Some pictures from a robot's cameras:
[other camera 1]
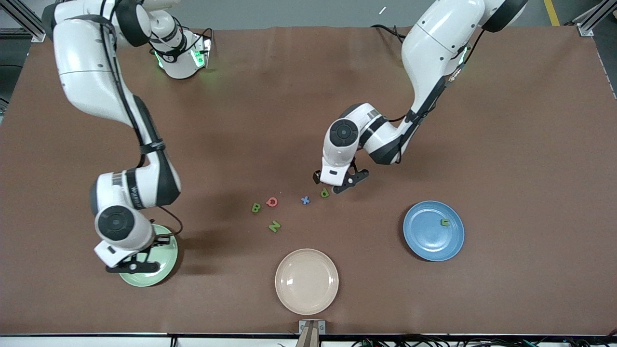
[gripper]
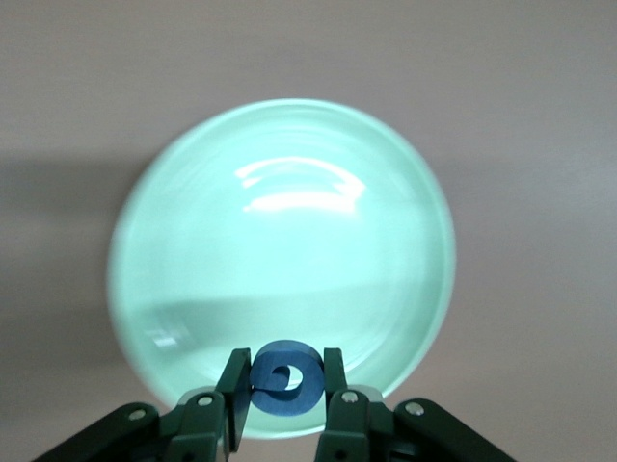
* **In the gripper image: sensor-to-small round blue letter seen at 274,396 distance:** 14.6 cm
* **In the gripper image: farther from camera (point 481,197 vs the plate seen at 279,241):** Point 481,197
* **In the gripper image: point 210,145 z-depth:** 19.3 cm
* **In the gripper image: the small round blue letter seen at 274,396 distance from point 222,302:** 8.4 cm
